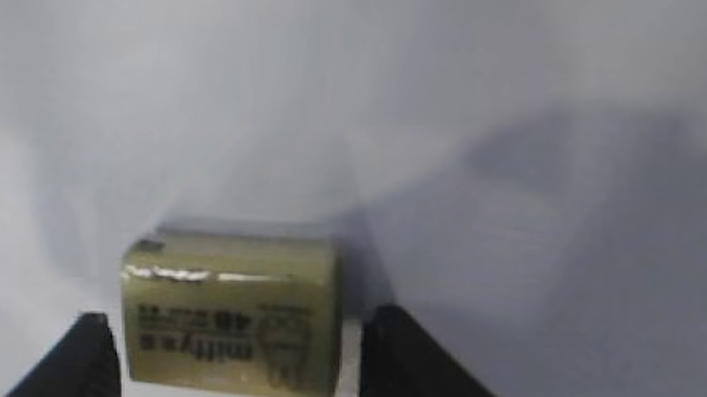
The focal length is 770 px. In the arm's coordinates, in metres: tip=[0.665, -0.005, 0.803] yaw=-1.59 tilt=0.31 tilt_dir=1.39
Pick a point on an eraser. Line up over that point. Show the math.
Eraser: at (231, 317)
Where the gripper would land: (237, 333)
Gap right in the picture ≈ 0.003 m
Gap up in the picture ≈ 0.010 m
Picture right, in the arm's axes = (cos(yaw), sin(yaw)) = (cos(-1.59), sin(-1.59)) = (-0.019, -1.000)
Picture up, in the arm's axes = (-sin(yaw), cos(yaw)) = (1.000, -0.019)
Move = gap right * picture right + gap up * picture up = 0.003 * (-0.019, -1.000) + 0.010 * (1.000, -0.019) = (0.010, -0.003) m
Target = tip + move = (0.665, -0.005) + (0.010, -0.003) = (0.675, -0.008) m
Distance to move = sqrt(0.010^2 + (-0.003)^2) = 0.010 m
Lined up to begin with (within 0.02 m)? 0.010 < 0.02, so yes
